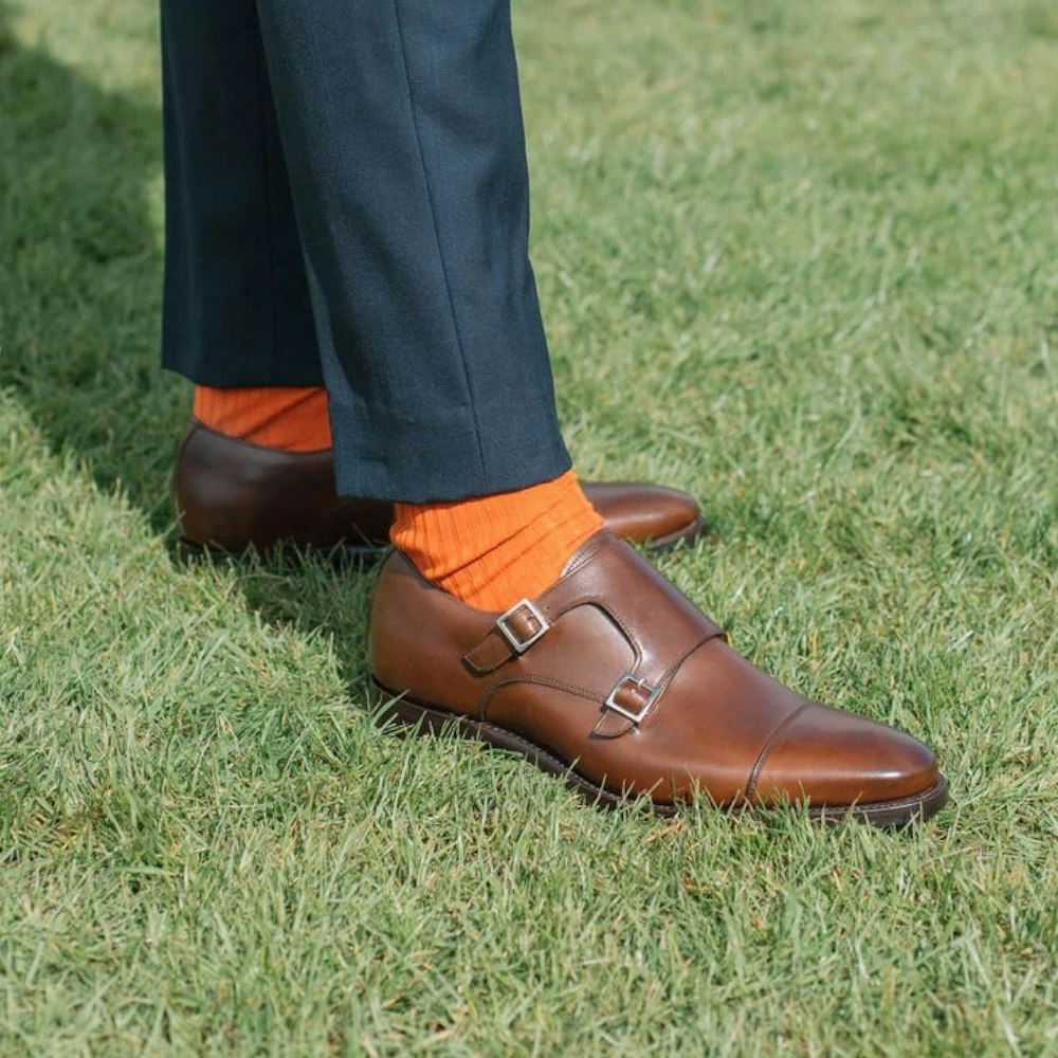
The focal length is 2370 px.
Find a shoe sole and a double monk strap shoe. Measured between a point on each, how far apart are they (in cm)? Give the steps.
Shoe sole: pixel (609, 799), depth ≈ 113.1 cm
Double monk strap shoe: pixel (633, 697), depth ≈ 112.9 cm
Difference in the image plane ≈ 5.0 cm
Depth difference = 113.1 - 112.9 = 0.2 cm
Distance = √(difference in the image plane² + depth difference²) = √(5.0² + 0.2²) = 5.0 cm
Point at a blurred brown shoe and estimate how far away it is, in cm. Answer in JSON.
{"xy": [325, 521], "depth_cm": 134.2}
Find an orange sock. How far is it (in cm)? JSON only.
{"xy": [497, 541], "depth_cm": 113.7}
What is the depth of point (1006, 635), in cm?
126.7
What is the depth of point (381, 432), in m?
1.11
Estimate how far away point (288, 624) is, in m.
1.28
